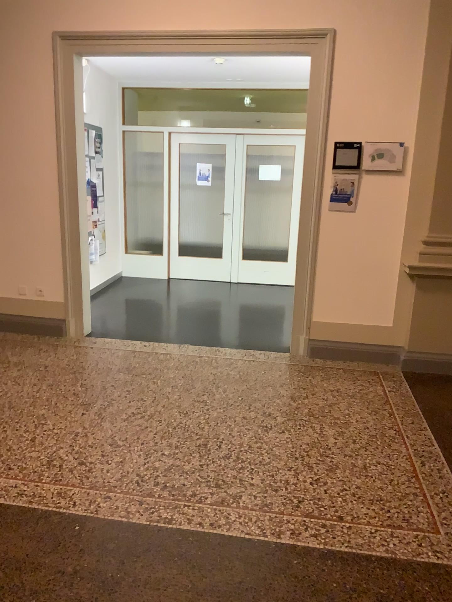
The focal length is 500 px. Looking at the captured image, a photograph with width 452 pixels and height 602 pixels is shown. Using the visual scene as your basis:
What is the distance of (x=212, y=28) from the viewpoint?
155 inches

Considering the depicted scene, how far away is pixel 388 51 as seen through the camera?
378cm

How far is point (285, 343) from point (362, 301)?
83 cm

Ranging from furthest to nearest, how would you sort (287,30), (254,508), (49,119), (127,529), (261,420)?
(49,119) > (287,30) > (261,420) > (254,508) > (127,529)

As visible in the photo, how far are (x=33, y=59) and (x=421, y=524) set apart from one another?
437 centimetres

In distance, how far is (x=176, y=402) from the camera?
11.2 feet

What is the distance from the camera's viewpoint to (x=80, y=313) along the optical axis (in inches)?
184

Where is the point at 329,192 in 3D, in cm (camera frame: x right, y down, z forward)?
(85, -82, 406)

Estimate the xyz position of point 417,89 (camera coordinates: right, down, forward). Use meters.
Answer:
(1.46, -1.56, 3.81)

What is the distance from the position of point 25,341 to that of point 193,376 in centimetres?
166

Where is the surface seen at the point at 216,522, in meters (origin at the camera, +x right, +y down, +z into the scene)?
(-0.04, 1.01, 2.23)

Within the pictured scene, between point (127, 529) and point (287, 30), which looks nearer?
point (127, 529)

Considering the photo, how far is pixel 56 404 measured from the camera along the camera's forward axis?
10.8 ft

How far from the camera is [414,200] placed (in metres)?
3.98

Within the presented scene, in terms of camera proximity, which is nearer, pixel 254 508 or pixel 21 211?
pixel 254 508

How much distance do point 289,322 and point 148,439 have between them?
2017 millimetres

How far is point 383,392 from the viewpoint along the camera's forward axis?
363 centimetres

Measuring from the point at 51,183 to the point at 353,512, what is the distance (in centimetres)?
355

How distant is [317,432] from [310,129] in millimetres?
2339

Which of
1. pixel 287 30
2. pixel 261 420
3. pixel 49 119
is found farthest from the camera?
pixel 49 119

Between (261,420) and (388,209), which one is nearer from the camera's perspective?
(261,420)

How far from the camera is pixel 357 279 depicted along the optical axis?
13.8 feet

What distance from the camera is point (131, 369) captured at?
3.95 metres
